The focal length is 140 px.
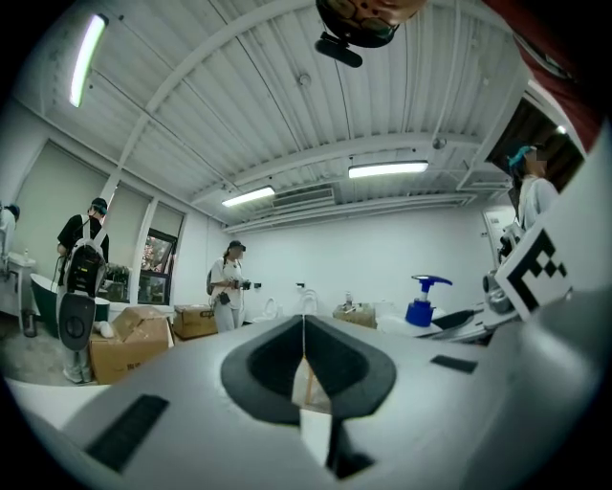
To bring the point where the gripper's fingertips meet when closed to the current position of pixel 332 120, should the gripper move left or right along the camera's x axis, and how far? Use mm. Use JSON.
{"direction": "right", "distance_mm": 320}

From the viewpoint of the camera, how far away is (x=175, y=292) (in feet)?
7.69

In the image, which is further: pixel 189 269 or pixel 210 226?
pixel 210 226

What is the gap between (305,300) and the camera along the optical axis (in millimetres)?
2713

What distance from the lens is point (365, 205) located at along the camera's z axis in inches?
100.53

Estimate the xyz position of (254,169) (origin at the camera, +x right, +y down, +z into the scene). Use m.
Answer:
(-0.810, -1.209, 2.099)

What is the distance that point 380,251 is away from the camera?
8.915ft

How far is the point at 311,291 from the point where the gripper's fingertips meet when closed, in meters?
2.81

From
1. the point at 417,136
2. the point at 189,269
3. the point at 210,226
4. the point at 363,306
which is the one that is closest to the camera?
the point at 417,136

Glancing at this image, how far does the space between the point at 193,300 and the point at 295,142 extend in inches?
146.70

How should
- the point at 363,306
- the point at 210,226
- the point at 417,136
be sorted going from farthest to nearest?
the point at 210,226 > the point at 363,306 > the point at 417,136

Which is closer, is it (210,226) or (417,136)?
(417,136)

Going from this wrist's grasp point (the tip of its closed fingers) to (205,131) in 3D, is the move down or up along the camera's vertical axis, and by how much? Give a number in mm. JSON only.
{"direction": "up", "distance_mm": 1575}

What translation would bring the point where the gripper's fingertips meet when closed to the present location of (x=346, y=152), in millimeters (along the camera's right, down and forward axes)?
(538, -1279, 1575)

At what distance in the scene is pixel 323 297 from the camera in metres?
2.86

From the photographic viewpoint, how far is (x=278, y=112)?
1.32 meters

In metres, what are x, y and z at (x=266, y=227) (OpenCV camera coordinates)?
(-1.031, -0.470, 3.722)

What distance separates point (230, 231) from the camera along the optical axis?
12.079 feet

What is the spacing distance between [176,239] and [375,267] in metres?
4.36

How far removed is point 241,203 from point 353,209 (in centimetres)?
247.2

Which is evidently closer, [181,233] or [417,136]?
[417,136]

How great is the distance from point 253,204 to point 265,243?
1036mm

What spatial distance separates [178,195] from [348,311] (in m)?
3.90

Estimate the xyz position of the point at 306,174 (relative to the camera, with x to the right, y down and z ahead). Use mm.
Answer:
(19, -1232, 2375)

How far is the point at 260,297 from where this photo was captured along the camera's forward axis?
130.64 inches

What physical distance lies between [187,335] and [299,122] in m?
3.56

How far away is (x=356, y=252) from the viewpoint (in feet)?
9.45
